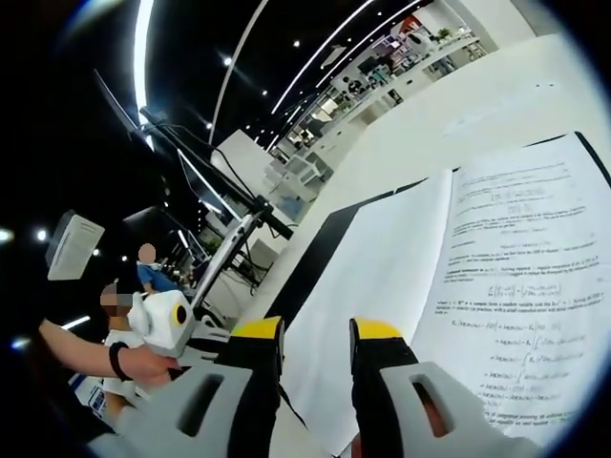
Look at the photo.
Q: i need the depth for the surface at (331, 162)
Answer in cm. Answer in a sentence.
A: In this image, the depth of the surface at (331, 162) is roughly 273.3 centimeters.
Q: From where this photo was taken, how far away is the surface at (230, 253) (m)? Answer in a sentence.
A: Along the camera's viewing axis, the surface at (230, 253) is 0.442 meters out.
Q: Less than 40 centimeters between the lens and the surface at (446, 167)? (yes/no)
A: yes
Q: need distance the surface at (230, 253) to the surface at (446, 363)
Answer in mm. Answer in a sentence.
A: The vector from the surface at (230, 253) to the surface at (446, 363) has a length of 452 millimeters.
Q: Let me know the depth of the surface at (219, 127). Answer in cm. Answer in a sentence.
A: The camera sees the surface at (219, 127) at a depth of 387.7 centimeters.
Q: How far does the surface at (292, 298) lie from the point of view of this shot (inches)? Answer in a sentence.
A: Along the camera's viewing axis, the surface at (292, 298) is 12.5 inches out.
